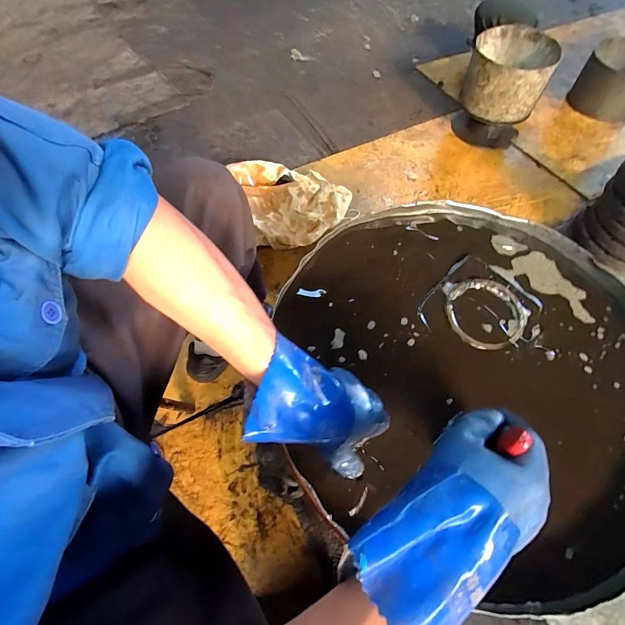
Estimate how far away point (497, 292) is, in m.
0.540
